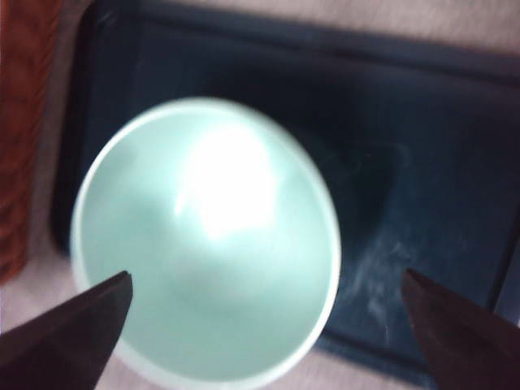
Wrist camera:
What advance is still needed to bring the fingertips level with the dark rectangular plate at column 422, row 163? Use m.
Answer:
Approximately 0.068 m.
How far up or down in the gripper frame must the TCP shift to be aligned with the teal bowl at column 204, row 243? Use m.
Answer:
In the tool frame, the vertical correction needed to align with the teal bowl at column 204, row 243 is 0.031 m down.
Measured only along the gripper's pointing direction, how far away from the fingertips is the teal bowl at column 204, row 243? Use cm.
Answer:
About 8.3 cm along the axis.
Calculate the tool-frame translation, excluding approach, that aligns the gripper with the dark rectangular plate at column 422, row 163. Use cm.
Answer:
The in-plane displacement from the gripper axis to the dark rectangular plate at column 422, row 163 amounts to 7.5 cm right and 2.1 cm up.
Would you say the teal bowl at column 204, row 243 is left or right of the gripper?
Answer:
It's left for the teal bowl at column 204, row 243.
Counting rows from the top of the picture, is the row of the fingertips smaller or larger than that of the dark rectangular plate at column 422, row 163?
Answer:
The row number is larger for the fingertips.
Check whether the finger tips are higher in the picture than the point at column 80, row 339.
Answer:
Yes.
